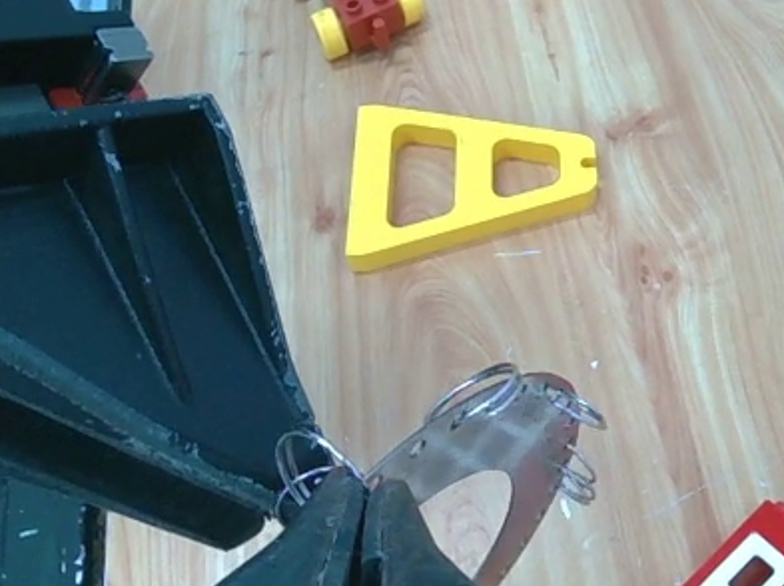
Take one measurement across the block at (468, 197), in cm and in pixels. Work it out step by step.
Physical size: about 12.1 cm
Opposite edges: (351, 186), (587, 209)
Size in the image = sqrt((587 - 351)^2 + (209 - 186)^2) = 237 px
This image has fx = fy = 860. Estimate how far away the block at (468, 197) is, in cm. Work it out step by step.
Distance = focal length * physical size / size in the image = 860 * 12.1 / 237 = 43.9 cm
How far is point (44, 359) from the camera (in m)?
0.13
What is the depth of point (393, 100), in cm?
48.2
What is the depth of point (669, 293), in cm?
40.7
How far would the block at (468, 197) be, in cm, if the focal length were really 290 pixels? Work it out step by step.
Distance = focal length * physical size / size in the image = 290 * 12.1 / 237 = 14.8 cm
